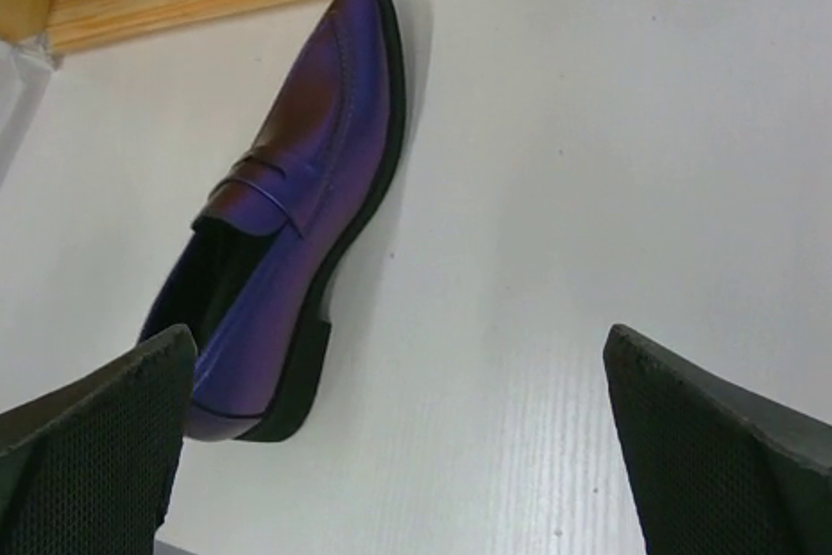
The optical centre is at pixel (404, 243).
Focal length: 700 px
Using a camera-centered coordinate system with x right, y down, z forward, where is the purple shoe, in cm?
(-7.1, -0.9, 38.4)
